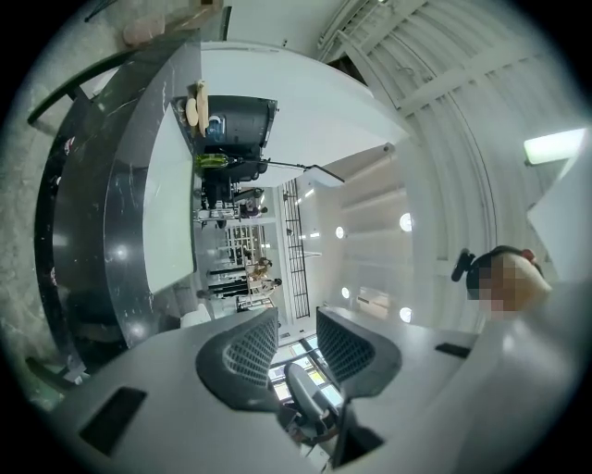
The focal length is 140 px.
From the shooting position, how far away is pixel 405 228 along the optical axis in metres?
3.680

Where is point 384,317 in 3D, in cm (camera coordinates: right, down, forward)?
(322.0, 297.7, 435.4)

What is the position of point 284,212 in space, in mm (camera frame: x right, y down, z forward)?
(-627, -1138, 6154)

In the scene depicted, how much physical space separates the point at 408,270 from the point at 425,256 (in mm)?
3293

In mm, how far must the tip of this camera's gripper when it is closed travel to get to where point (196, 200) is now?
644

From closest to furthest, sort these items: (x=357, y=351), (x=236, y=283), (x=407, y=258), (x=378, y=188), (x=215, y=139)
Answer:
(x=357, y=351), (x=215, y=139), (x=236, y=283), (x=407, y=258), (x=378, y=188)

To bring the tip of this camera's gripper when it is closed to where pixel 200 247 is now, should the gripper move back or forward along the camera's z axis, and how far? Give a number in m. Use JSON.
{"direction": "forward", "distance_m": 0.425}

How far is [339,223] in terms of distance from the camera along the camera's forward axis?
626.8 cm

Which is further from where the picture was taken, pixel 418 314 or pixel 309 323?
pixel 309 323

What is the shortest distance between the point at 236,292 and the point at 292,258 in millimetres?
3665

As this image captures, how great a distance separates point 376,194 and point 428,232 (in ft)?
13.235

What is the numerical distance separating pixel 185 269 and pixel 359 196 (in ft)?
19.506

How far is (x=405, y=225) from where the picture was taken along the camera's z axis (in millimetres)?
3665

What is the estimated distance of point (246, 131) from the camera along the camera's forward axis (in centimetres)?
120.5

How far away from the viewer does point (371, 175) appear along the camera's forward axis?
468.3 centimetres

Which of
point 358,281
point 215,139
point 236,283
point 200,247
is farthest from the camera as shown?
point 358,281

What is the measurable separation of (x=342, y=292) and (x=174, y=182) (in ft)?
23.197

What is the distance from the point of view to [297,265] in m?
6.356

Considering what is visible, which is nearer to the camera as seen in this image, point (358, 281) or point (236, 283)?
point (236, 283)

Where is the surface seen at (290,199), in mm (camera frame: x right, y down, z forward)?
(-351, -1787, 6349)

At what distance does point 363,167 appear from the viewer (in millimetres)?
4913

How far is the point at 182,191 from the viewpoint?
38.2 centimetres

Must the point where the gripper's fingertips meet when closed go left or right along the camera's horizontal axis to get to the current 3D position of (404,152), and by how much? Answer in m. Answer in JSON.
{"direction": "right", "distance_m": 1.259}

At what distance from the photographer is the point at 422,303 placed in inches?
48.71

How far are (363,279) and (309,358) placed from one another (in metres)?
3.905

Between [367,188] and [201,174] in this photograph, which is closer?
[201,174]

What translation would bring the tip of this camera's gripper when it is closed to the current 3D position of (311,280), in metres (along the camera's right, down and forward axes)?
(0.609, 1.987, 6.456)
